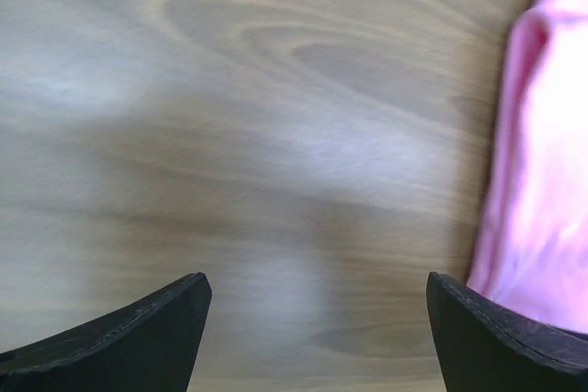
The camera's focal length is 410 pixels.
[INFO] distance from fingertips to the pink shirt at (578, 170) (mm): 203
